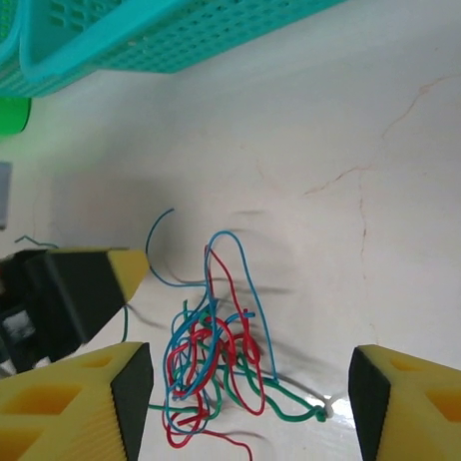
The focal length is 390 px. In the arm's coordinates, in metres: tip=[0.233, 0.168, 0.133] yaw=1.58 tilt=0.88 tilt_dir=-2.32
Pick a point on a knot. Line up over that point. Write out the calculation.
Knot: pixel (213, 356)
Where the gripper would land: (422, 311)
Gap right in the image ≈ -0.121 m
Gap up in the image ≈ -0.036 m
Image right, in the arm's axes = (cos(yaw), sin(yaw)) = (cos(1.58), sin(1.58)) = (-0.009, 1.000)
Image up, in the arm's axes = (-sin(yaw), cos(yaw)) = (-1.000, -0.009)
Move = gap right × image right + gap up × image up = -0.121 × (-0.009, 1.000) + (-0.036) × (-1.000, -0.009) = (0.037, -0.121) m
Goal = tip + move = (0.233, 0.168) + (0.037, -0.121) = (0.270, 0.047) m
Distance to move = √(0.037² + (-0.121)²) = 0.127 m
Lined up already (within 0.02 m)? 0.127 ≥ 0.02, so no
